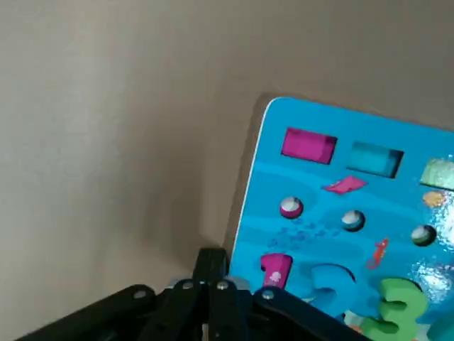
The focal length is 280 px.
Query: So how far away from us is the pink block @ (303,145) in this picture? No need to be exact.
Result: 0.14 m
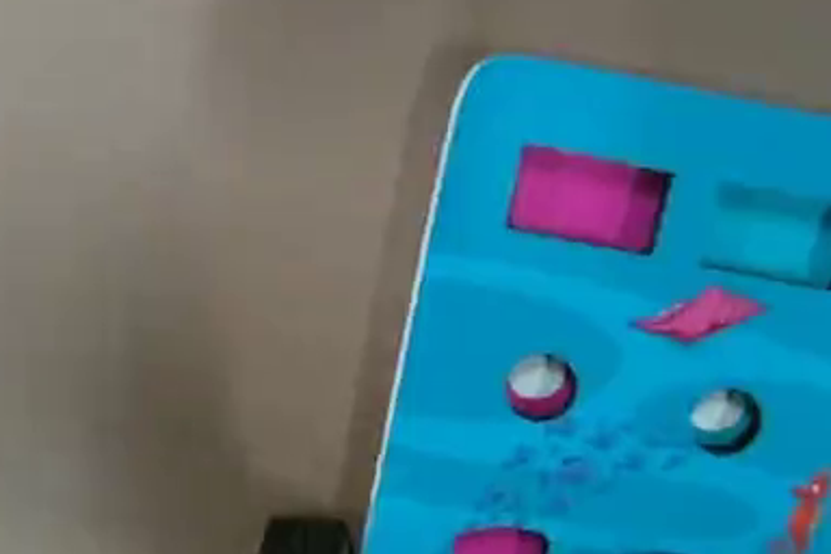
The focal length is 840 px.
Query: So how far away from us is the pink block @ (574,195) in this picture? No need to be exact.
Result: 0.14 m
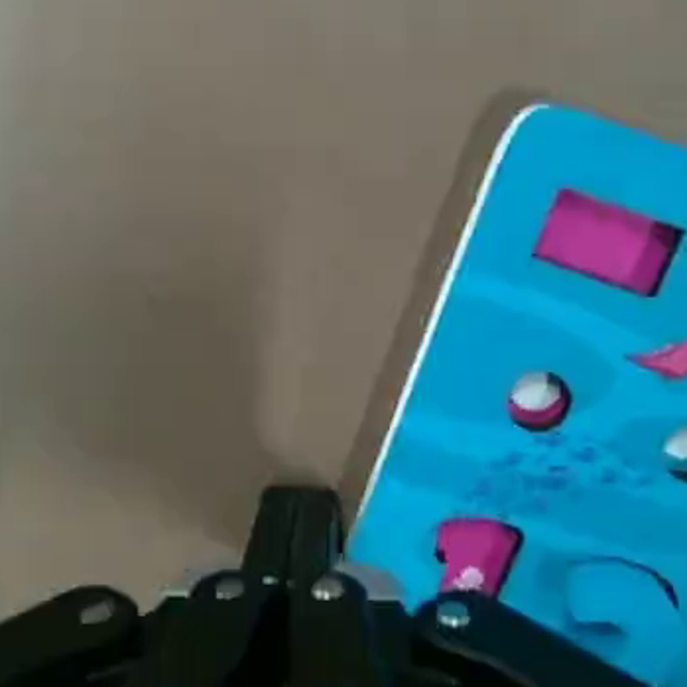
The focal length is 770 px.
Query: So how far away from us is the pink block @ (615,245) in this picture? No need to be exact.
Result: 0.15 m
